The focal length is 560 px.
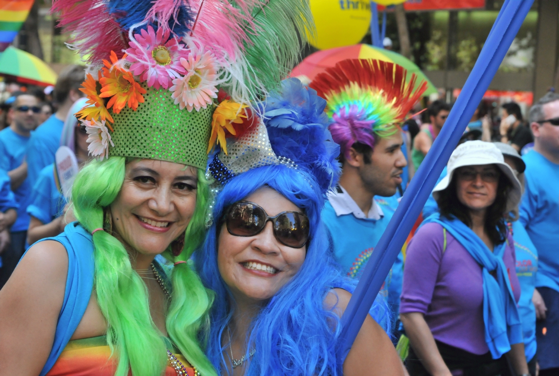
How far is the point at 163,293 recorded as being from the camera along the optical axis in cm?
212

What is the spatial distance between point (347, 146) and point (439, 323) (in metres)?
1.20

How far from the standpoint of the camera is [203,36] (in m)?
1.94

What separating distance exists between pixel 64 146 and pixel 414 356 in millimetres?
2499

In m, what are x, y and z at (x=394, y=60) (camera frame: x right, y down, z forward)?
(1.13, -1.26, 5.50)

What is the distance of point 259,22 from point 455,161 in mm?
1693

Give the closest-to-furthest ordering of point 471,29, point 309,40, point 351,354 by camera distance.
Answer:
point 351,354
point 309,40
point 471,29

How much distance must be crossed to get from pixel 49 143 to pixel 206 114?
267 cm

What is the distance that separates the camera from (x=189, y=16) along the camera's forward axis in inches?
76.2

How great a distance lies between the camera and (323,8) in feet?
16.5

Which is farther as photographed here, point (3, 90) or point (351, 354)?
point (3, 90)

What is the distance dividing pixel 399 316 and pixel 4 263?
314 centimetres

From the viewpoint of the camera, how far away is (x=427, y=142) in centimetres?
689

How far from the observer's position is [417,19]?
17.3 metres

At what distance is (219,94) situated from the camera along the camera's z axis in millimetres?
2055

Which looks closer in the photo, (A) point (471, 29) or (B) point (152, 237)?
(B) point (152, 237)

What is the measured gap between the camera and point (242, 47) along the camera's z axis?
6.50 ft

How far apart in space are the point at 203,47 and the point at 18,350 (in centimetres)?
112

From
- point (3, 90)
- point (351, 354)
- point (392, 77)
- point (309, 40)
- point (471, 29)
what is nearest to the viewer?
point (351, 354)

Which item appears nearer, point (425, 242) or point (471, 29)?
point (425, 242)

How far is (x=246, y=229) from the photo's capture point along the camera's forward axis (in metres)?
1.96

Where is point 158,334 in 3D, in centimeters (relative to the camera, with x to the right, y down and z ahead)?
(-41, 50, 189)

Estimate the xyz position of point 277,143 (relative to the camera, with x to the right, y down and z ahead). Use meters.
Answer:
(-0.01, -0.17, 2.07)
